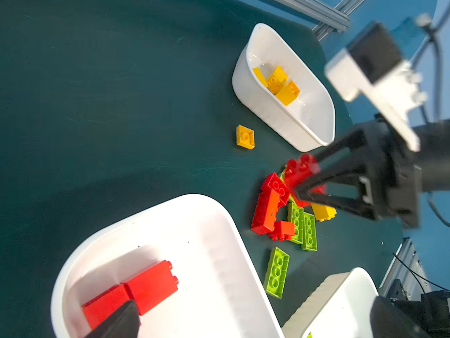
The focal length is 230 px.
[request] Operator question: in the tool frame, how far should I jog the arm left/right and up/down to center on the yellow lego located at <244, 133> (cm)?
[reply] left: 1.5 cm, down: 3.3 cm
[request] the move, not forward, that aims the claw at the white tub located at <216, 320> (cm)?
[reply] left: 4.4 cm, down: 18.5 cm
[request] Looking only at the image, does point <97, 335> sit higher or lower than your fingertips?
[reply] lower
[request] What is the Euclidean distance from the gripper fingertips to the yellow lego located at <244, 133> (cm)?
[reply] 31.2 cm
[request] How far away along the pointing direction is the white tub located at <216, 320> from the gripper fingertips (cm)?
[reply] 11.2 cm
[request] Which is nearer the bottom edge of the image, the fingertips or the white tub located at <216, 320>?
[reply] the white tub located at <216, 320>
